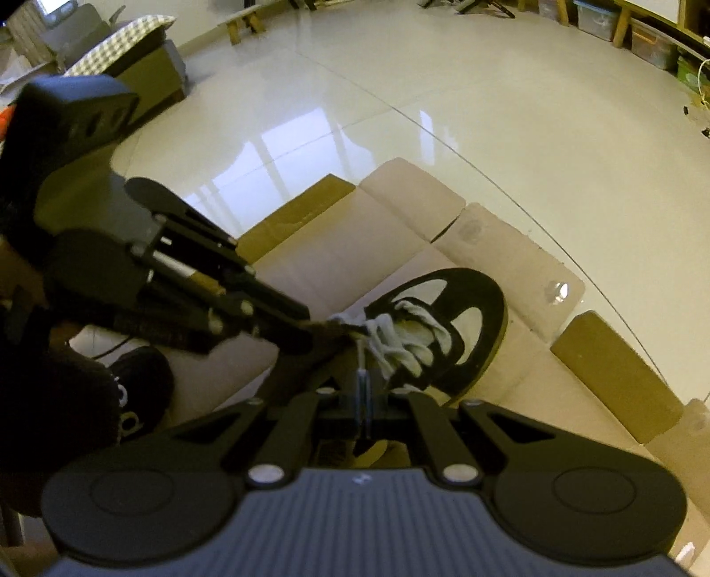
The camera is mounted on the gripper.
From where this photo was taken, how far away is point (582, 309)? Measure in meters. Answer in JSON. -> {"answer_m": 0.267}
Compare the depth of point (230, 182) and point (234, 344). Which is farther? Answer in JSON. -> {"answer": "point (230, 182)"}
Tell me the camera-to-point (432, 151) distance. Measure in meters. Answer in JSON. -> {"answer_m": 0.419}
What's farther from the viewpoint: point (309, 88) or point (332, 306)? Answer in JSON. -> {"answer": "point (309, 88)"}
